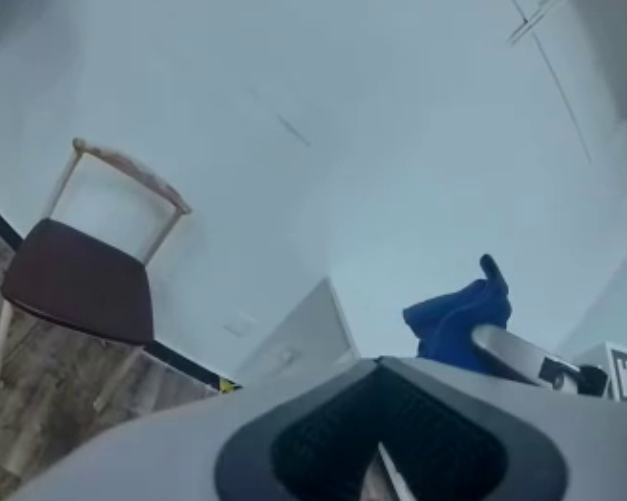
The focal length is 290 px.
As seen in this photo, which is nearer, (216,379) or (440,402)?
(440,402)

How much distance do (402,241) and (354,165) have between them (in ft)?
1.226

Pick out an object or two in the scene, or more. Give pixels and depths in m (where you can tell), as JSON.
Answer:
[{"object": "cloth", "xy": [461, 308], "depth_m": 0.191}, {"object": "chair", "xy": [86, 272]}]

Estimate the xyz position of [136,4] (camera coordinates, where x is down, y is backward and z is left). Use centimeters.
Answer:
(-77.0, -70.4, 62.1)

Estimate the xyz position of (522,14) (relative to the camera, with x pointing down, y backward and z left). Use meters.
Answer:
(-1.022, -0.790, -0.864)

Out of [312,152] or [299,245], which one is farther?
[299,245]

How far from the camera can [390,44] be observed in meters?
0.836

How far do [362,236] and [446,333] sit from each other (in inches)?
36.44

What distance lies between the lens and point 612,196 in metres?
1.185

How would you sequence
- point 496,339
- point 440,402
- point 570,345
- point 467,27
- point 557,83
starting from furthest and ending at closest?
point 570,345, point 557,83, point 467,27, point 496,339, point 440,402

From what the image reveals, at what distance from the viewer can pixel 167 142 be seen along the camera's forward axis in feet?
2.940

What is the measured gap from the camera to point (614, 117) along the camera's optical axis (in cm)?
99.9

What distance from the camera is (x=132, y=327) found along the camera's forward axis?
741 mm

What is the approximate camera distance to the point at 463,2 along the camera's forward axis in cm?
77.6

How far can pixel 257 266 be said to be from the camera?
110.3cm

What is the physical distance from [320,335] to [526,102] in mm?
1396

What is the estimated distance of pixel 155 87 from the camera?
822 millimetres

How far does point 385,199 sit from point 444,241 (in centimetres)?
34.3
